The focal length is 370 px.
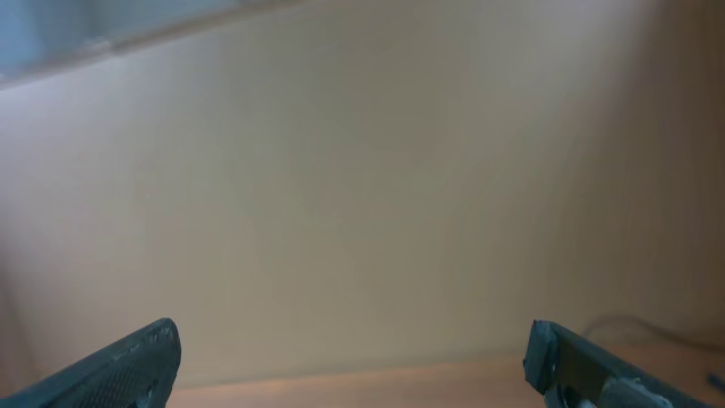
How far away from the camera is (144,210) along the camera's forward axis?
794 mm

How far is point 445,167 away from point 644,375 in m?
0.620

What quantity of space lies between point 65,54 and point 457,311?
0.968m

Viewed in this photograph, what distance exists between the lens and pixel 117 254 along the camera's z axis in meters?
0.825

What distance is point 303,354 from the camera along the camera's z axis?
0.783 metres

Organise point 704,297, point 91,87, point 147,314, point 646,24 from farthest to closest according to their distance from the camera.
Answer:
point 147,314 → point 91,87 → point 704,297 → point 646,24

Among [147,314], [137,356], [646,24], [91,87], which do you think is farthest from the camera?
[147,314]

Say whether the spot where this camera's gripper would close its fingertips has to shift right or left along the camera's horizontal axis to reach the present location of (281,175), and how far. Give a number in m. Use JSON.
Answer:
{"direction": "left", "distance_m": 0.152}

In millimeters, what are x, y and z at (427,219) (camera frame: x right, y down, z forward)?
(129, 30, 690)

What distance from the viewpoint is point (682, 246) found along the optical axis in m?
0.619

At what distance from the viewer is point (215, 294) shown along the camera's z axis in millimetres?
796

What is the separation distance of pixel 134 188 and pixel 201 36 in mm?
352

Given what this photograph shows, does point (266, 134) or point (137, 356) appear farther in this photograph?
point (266, 134)

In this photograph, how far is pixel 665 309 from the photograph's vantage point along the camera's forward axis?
2.101 ft

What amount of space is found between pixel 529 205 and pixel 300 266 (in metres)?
0.452

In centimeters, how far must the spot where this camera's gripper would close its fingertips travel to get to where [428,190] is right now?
60.3

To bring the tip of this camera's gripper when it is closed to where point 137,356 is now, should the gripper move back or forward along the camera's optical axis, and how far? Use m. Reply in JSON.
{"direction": "back", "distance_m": 0.019}

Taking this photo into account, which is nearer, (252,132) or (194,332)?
(252,132)

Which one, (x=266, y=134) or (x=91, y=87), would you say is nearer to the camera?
(x=266, y=134)

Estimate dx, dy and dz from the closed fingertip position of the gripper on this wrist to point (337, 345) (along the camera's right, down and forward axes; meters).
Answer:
(-0.045, 0.261, 0.671)

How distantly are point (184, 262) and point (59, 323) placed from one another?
0.394m

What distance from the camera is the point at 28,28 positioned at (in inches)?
30.52

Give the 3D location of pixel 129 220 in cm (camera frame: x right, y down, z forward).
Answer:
(-50.5, 3.8, 80.5)

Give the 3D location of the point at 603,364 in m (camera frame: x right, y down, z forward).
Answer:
(0.047, 0.031, 0.070)

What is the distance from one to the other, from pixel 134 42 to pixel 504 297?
0.888 m

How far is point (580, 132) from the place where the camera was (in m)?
0.620

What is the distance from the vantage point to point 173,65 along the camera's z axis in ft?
2.396
